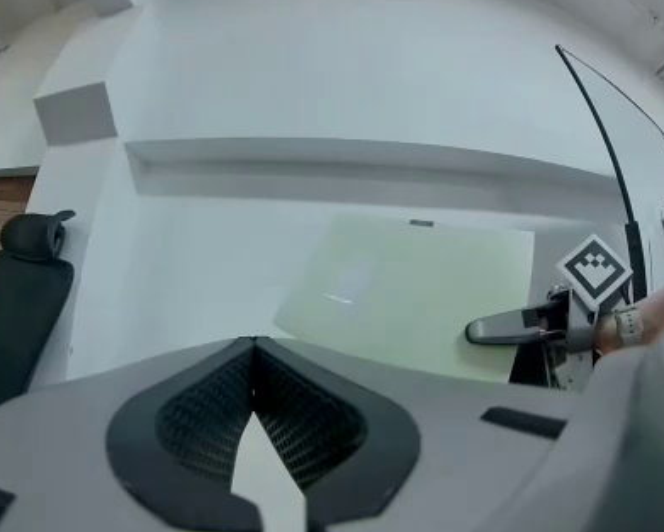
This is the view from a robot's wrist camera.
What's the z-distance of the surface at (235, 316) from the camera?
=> 80.5cm
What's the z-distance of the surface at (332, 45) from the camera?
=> 79.6cm
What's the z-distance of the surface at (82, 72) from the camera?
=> 44.9cm
